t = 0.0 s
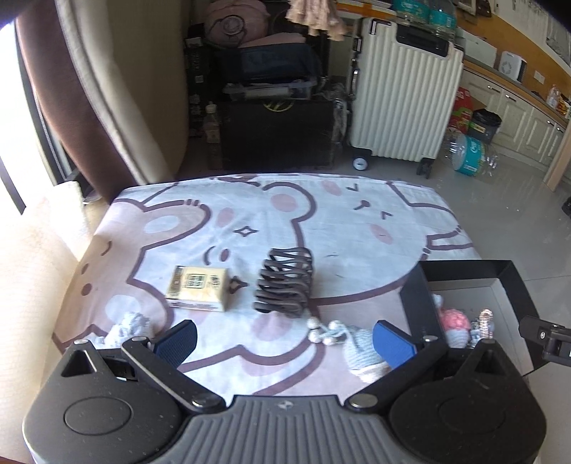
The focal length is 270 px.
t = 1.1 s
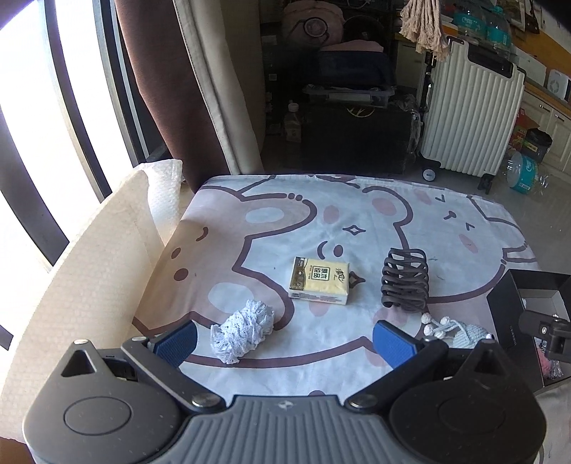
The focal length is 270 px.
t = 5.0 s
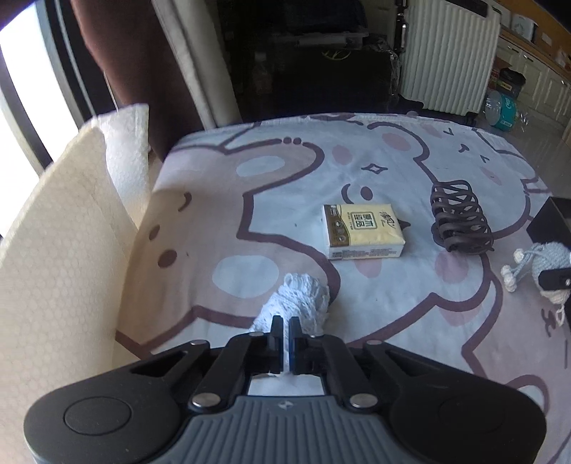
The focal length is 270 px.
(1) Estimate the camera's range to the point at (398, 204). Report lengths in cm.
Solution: Its depth is about 28.9 centimetres.
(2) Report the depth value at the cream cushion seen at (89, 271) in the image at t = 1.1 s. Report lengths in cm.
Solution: Roughly 24.6 centimetres from the viewpoint.
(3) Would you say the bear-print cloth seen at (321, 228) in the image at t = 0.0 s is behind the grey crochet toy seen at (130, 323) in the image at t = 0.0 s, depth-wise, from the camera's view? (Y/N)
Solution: Y
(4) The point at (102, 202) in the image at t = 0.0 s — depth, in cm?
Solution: I'd say 53.6 centimetres.
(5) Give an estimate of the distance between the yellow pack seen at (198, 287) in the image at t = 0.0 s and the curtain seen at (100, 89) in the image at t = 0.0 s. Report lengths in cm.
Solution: roughly 36.2 centimetres
